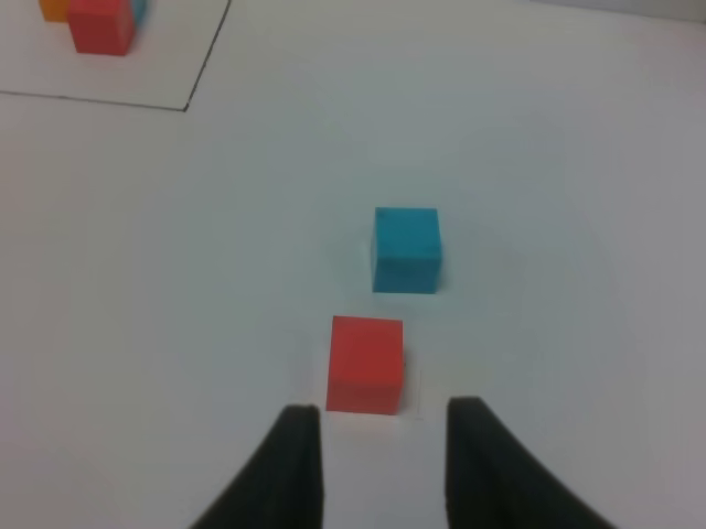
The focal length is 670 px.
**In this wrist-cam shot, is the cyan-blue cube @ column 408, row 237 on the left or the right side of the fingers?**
right

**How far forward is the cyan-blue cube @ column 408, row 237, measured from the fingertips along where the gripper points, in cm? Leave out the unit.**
29.0

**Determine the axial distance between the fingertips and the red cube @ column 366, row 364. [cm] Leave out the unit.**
21.4

